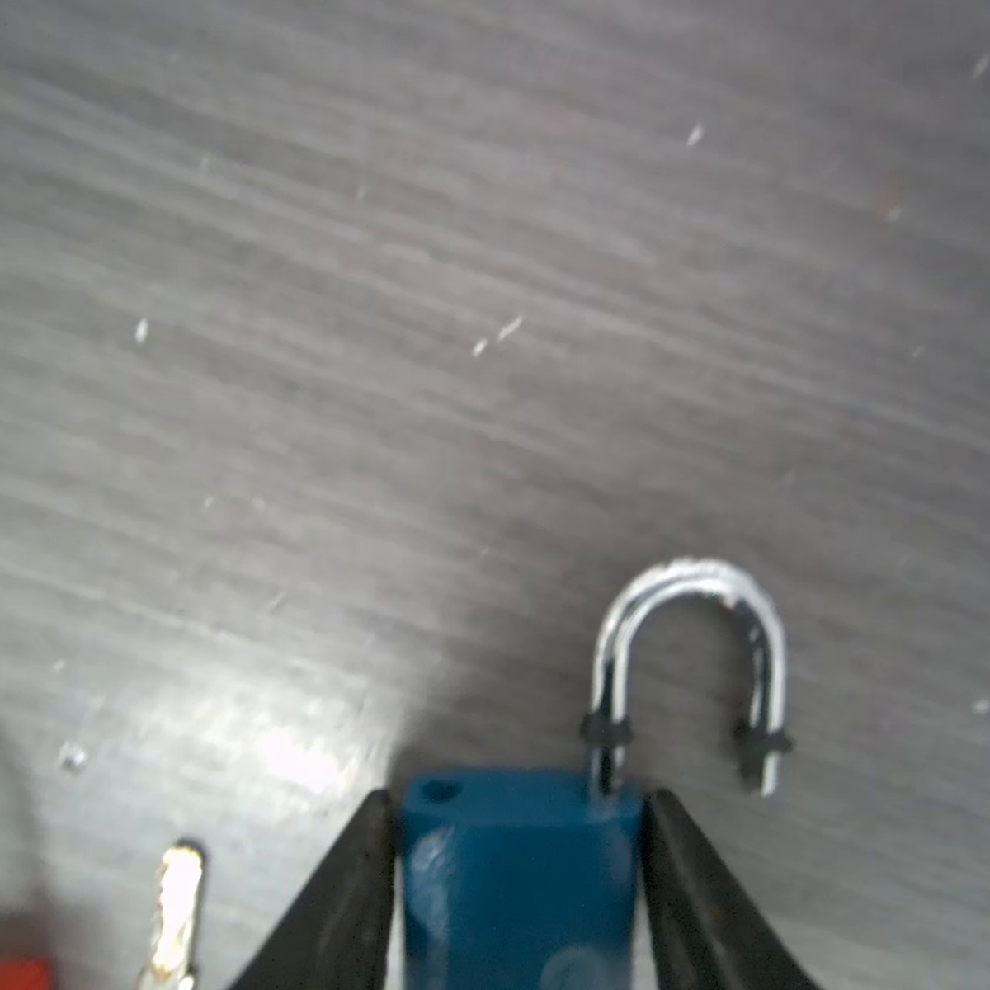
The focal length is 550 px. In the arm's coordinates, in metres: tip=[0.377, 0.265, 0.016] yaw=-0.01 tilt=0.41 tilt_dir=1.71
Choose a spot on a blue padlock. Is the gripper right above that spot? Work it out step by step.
Blue padlock: pixel (520, 875)
Spot straight below the gripper: (517, 815)
Offset right in the image ~ 0.002 m
Offset up in the image ~ 0.002 m
Image right, in the arm's axes = (cos(yaw), sin(yaw)) = (cos(-0.01), sin(-0.01)) = (1.000, -0.010)
Image up, in the arm's axes = (-sin(yaw), cos(yaw)) = (0.010, 1.000)
Move = offset right * image right + offset up * image up = 0.002 * (1.000, -0.010) + 0.002 * (0.010, 1.000) = (0.002, 0.002) m
Target = tip + move = (0.377, 0.265) + (0.002, 0.002) = (0.379, 0.267) m
Length of the move = sqrt(0.002**2 + 0.002**2) = 0.003 m
Lined up (within 0.02 m)? 0.003 < 0.02, so yes
